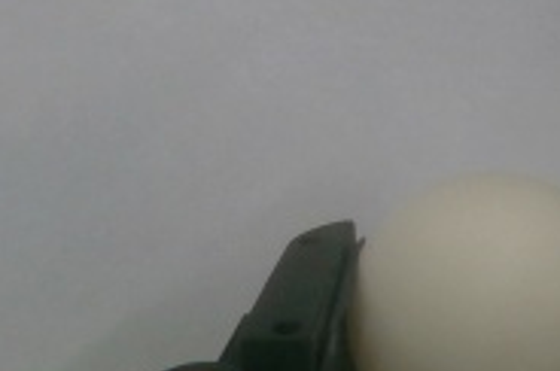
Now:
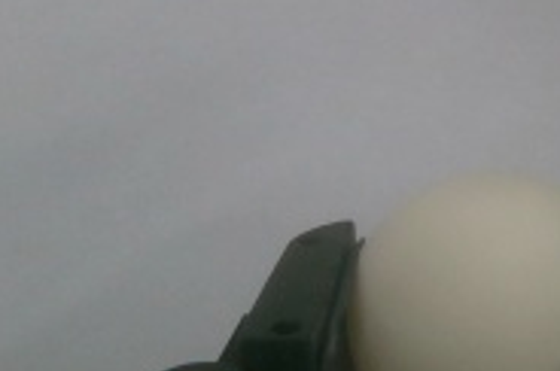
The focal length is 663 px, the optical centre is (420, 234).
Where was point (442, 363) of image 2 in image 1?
moved
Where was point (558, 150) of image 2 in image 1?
[345, 87]
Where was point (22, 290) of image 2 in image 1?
out of view
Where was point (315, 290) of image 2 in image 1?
on the gripper
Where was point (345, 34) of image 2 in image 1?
out of view
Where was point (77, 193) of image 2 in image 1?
out of view
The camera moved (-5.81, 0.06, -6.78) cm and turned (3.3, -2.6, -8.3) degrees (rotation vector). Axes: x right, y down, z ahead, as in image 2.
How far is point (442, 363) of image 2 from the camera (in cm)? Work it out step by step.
Same point in image 1: it moved, so can't triangulate
Depth by eye ≈ 7.1 cm
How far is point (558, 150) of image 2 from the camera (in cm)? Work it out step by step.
Same point in image 1: (345, 87)
Lens distortion: small
Without the rotation = (345, 87) rotated by (-3.3, 2.6, 8.3) degrees = (395, 120)
Shift in x = 395 - 558 = -163 px
Pixels from centre = 395 - 420 = -25 px
Depth = (focal length * move right - pixels from centre * move ahead) / shift = (663 * (-5.81) - (-25) * (-6.78)) / (-163) = (-3852.03 - 169.5) / (-163) = -4021.53 / (-163) = 24.7 cm
